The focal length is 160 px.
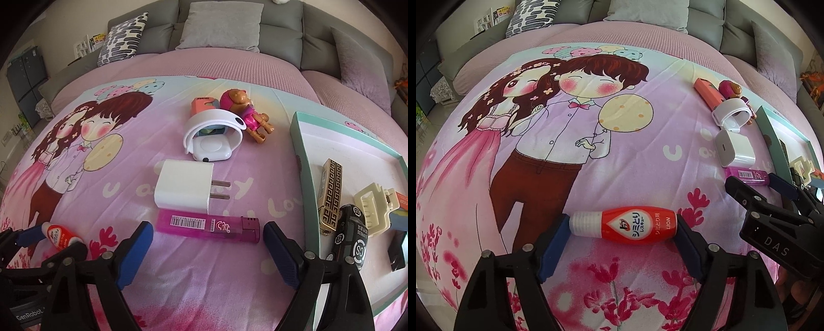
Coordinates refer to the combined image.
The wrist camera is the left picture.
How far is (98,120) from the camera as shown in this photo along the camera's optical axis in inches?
8.32

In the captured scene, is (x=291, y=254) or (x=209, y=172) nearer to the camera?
(x=291, y=254)

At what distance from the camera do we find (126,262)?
67 mm

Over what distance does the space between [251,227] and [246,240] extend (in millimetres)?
11

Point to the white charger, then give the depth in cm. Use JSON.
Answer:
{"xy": [183, 190], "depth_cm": 11.3}

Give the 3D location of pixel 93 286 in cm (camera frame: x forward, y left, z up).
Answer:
(8.4, 9.8, -9.1)

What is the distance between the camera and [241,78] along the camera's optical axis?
0.308 metres

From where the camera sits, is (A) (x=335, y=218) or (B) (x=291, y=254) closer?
(B) (x=291, y=254)

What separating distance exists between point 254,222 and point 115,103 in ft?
1.001

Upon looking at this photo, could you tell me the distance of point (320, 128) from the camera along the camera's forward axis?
15.9 cm

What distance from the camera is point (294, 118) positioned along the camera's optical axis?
0.504 ft

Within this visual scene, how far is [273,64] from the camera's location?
16.00 inches

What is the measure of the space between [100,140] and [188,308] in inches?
9.13

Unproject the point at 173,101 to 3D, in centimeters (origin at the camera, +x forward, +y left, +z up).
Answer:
(22.3, 5.3, 12.4)

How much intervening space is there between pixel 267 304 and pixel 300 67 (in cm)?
96.5

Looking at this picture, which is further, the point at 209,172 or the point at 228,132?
the point at 228,132

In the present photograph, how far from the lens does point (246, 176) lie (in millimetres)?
144

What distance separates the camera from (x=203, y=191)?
0.113 m
